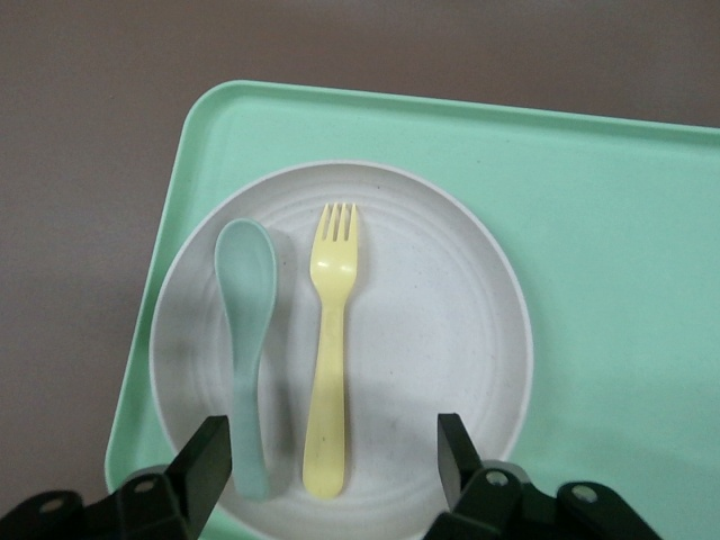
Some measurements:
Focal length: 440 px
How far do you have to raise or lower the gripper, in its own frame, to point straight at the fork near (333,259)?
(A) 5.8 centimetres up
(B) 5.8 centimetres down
A
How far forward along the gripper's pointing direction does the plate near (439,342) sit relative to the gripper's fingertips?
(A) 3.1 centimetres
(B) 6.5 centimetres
B
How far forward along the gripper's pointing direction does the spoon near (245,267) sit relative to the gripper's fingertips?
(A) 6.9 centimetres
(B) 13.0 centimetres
A
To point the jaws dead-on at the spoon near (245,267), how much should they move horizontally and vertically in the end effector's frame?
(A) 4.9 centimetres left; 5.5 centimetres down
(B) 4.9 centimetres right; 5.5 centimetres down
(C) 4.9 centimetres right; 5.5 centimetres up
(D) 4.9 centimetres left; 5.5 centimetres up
D
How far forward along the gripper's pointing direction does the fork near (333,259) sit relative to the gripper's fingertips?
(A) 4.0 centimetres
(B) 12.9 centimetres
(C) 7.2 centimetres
C
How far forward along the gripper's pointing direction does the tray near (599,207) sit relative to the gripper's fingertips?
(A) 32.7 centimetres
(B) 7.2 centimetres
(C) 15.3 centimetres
B
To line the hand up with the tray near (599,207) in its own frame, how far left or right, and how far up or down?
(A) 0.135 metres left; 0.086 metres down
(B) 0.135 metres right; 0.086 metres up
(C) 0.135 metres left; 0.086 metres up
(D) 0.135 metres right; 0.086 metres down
B
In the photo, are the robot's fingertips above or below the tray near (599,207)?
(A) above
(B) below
B
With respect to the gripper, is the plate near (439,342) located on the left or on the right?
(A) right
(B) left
A
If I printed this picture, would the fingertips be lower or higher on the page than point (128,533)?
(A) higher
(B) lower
A
